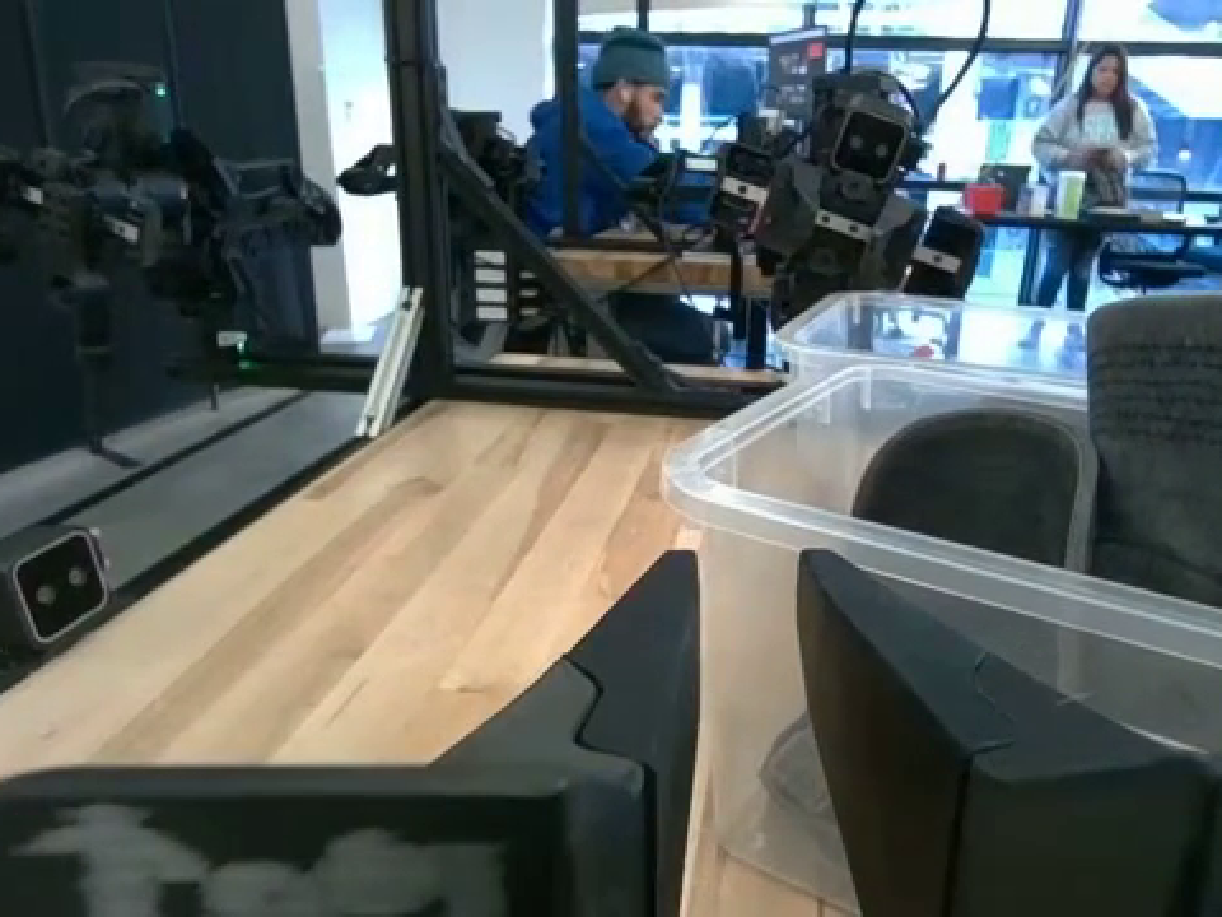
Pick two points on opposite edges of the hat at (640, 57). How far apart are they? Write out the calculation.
Actual span ≈ 17.8 cm
Edge pixels: (598, 59), (664, 56)
Apparent span = √((664 − 598)² + (59 − 56)²) = 66 px
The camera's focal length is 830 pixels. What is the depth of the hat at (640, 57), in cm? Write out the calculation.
Depth = focal length × actual span ÷ apparent span = 830 × 17.8 ÷ 66 = 223.8 cm
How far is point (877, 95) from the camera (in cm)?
56.2
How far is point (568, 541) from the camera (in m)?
0.53
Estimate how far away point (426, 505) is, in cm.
57.2
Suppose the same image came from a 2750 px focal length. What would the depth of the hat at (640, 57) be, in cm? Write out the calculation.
Depth = focal length × actual span ÷ apparent span = 2750 × 17.8 ÷ 66 = 741.7 cm
